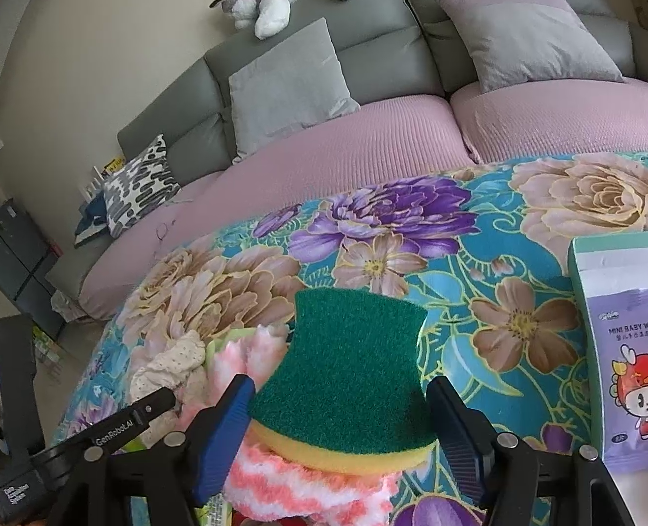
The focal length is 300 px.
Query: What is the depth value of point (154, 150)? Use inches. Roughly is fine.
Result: 44 inches
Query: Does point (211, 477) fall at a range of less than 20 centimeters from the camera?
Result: yes
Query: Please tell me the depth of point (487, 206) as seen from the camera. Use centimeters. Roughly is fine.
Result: 25 centimeters
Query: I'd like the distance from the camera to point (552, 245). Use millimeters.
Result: 184 millimeters
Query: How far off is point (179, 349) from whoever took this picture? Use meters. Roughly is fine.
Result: 0.22 meters
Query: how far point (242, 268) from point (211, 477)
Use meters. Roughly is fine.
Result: 0.30 meters
